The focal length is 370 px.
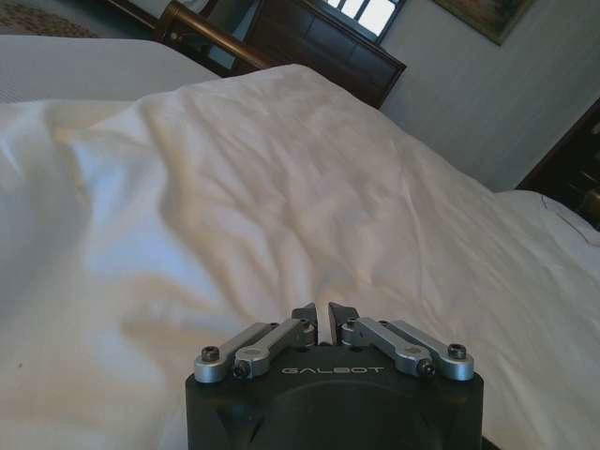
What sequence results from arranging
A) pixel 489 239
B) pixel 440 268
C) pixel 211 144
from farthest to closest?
pixel 489 239 > pixel 440 268 > pixel 211 144

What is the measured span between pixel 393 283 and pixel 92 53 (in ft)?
3.213

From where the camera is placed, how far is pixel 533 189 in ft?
10.751

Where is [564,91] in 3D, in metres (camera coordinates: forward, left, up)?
(3.059, -2.184, 1.151)

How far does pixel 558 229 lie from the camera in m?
1.191

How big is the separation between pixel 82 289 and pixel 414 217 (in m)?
0.446

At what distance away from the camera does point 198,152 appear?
36.2cm

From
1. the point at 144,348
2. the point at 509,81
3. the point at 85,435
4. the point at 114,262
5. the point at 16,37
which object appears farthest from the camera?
the point at 509,81

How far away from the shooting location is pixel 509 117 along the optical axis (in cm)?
319.8

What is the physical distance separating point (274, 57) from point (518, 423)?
2897 millimetres

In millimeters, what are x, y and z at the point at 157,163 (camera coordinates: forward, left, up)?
(290, 113, 52)

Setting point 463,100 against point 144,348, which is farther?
point 463,100

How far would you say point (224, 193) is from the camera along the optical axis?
330 mm

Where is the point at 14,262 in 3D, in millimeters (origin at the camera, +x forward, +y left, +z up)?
(179, 141, -16)

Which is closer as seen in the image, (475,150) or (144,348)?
(144,348)

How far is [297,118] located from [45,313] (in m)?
0.596

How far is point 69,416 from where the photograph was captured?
143 mm

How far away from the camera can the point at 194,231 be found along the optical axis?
0.881 ft

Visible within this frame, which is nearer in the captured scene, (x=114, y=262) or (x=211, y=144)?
(x=114, y=262)

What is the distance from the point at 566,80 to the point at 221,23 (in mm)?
2804

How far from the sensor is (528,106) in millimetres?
3140

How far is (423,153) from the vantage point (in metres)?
1.187

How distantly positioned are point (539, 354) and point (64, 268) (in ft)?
1.563
